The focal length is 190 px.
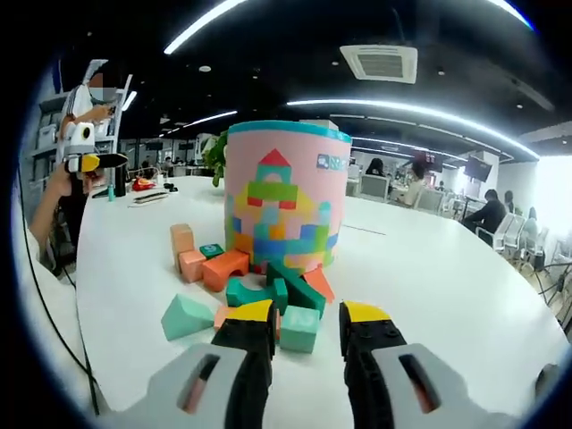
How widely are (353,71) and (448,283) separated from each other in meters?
2.994

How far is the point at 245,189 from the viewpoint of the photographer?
0.728 ft

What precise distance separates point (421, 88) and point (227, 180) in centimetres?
366.7

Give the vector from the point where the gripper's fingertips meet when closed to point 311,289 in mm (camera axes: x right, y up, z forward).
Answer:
(-1, -16, 52)

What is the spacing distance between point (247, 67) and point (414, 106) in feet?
10.909

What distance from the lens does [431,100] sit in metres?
2.420

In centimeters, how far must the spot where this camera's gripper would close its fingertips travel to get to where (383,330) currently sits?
6.2

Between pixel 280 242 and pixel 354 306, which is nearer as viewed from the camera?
pixel 354 306

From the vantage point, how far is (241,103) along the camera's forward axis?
410.1 centimetres

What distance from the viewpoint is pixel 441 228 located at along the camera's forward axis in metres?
0.594

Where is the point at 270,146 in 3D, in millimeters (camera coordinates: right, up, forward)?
(-35, 82, 201)

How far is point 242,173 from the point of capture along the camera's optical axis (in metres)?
0.220

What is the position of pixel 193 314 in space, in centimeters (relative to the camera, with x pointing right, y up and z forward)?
(-9.5, -8.5, 13.0)

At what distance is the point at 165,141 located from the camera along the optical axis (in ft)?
16.387

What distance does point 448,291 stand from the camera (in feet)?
0.702

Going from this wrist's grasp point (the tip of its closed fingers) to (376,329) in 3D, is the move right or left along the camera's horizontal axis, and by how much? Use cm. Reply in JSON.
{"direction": "right", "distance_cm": 2.5}

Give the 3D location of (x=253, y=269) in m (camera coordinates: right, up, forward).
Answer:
(-0.066, -0.070, 0.246)

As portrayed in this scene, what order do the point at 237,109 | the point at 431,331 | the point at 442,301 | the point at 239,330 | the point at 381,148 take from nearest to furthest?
the point at 239,330 < the point at 431,331 < the point at 442,301 < the point at 237,109 < the point at 381,148

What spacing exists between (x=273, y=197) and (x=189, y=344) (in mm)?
183

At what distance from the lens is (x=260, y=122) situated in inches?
7.69

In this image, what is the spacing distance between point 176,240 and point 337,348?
0.224 metres

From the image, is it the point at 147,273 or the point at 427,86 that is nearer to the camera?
the point at 147,273

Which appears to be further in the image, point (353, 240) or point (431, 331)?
point (353, 240)

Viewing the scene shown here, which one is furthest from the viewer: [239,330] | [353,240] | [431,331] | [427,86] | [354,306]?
[427,86]

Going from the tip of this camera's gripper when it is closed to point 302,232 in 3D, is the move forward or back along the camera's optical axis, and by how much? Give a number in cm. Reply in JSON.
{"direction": "forward", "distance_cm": 10.9}

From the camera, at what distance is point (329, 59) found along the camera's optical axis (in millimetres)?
2078

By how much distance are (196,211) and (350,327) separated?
1.802ft
